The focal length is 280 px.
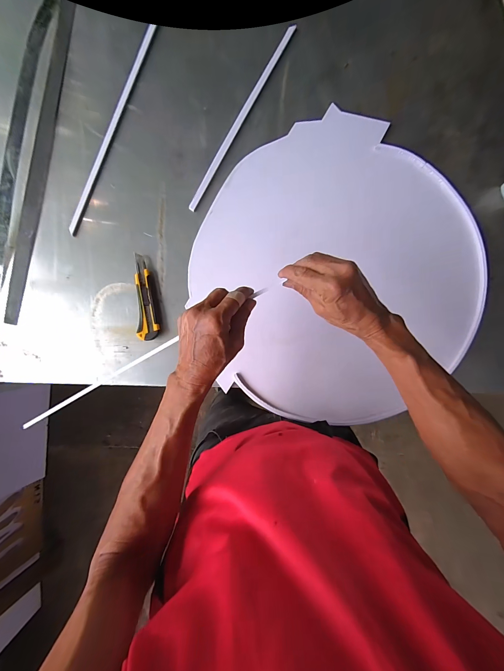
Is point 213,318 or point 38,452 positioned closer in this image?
point 213,318

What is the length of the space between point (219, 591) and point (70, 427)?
1554 mm

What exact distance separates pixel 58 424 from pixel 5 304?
108.8 cm

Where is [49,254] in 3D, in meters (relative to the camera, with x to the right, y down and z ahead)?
(-0.397, -0.160, 0.547)

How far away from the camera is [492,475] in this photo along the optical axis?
289 mm

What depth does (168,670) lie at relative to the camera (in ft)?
0.57

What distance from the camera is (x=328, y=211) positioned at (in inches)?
23.69

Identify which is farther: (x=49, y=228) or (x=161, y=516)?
(x=49, y=228)

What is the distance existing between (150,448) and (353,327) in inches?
11.27

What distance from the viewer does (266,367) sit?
0.56m

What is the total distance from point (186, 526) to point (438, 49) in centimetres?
90.2

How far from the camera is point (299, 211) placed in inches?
23.71

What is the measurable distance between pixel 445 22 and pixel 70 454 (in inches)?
79.57

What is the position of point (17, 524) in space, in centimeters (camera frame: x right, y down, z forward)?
(-109.5, 88.4, 130.5)

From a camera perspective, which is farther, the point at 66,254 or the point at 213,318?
the point at 66,254

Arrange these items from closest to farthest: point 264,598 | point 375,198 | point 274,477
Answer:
point 264,598
point 274,477
point 375,198

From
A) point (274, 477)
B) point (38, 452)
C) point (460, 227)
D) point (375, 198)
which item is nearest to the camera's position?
point (274, 477)

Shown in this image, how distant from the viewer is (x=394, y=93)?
0.53 metres

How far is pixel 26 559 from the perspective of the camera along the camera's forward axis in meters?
1.34

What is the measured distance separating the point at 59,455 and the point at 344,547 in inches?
65.34

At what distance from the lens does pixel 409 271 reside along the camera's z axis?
592 millimetres

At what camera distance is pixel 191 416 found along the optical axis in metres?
0.35

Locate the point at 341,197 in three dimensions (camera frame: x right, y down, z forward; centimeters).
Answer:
(18.7, -29.0, 58.4)
